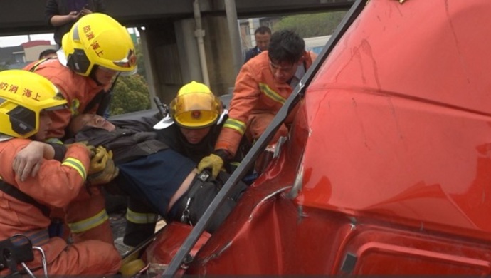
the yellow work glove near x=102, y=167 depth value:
314 cm.
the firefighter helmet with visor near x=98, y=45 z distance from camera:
335 cm.
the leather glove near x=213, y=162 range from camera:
334 cm.
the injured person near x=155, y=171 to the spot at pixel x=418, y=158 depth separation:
85 cm.
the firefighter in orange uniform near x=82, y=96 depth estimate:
348 cm.
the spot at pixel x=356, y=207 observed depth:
235 cm.
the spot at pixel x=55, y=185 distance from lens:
291 cm.
